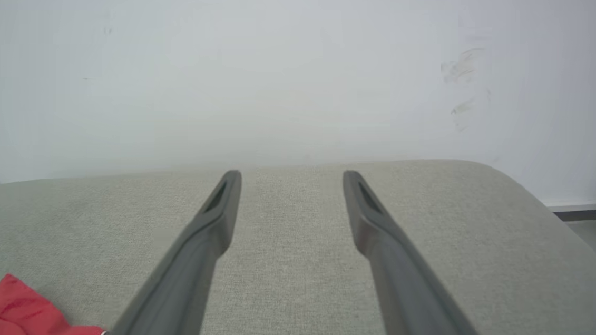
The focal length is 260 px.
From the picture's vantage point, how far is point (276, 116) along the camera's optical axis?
606 mm

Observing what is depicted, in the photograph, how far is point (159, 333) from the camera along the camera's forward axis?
0.05m

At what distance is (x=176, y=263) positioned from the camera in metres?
0.07

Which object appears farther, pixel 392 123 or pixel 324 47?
pixel 392 123

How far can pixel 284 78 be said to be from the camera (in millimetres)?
561

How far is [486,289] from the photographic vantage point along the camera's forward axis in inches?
9.62

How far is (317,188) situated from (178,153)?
0.45 m

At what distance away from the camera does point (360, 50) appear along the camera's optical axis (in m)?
0.53

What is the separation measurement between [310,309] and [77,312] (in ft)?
0.76

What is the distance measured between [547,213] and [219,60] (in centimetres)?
61.2

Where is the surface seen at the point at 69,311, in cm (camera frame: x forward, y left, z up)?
(24.3, 23.2, -14.6)

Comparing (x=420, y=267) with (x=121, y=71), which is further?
(x=121, y=71)

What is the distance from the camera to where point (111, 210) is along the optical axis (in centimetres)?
37.8

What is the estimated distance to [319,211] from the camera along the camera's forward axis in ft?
1.13

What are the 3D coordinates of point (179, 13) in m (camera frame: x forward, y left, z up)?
(0.500, 0.240, 0.313)

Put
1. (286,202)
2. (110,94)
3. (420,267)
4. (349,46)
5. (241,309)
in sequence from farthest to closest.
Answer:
(110,94) > (349,46) > (286,202) > (241,309) > (420,267)

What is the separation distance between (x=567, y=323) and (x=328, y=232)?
225 mm

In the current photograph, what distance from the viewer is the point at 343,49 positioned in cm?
52.6

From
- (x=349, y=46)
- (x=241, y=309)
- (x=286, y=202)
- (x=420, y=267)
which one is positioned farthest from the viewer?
(x=349, y=46)

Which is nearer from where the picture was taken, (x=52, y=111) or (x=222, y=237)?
(x=222, y=237)

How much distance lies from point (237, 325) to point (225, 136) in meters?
0.49

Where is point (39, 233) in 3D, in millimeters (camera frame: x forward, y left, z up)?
(345, 374, -96)

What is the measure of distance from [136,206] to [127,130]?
14.23 inches
